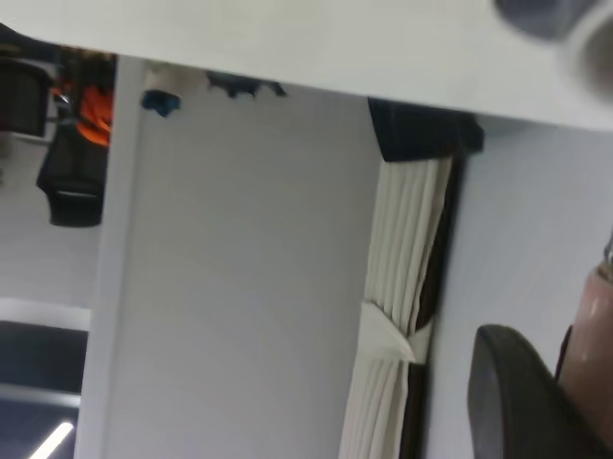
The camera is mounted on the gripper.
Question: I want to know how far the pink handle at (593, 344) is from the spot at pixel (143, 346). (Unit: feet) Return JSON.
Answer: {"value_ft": 4.8}

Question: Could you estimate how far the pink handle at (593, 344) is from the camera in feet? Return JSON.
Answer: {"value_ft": 0.4}

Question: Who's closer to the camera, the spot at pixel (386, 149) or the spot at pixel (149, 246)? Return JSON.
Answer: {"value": "spot at pixel (386, 149)"}

